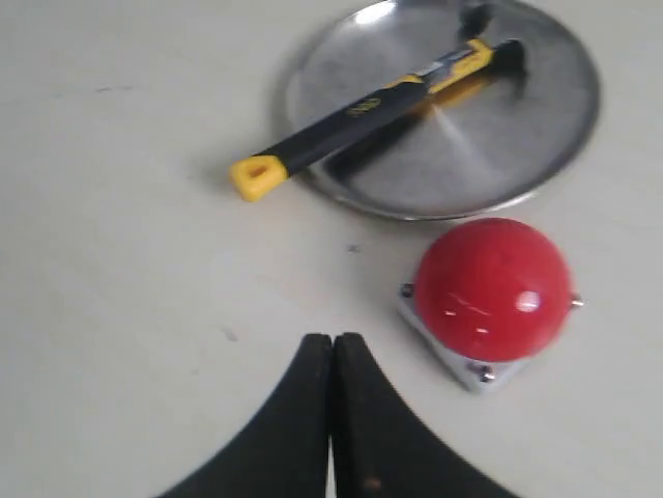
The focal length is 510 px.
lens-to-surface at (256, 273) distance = 37.9 centimetres.
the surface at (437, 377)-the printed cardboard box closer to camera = Printed cardboard box not found.
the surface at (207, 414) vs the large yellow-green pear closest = No large yellow-green pear in this image.
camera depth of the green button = Green button not visible.
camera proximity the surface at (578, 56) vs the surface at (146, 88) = The surface at (578, 56).
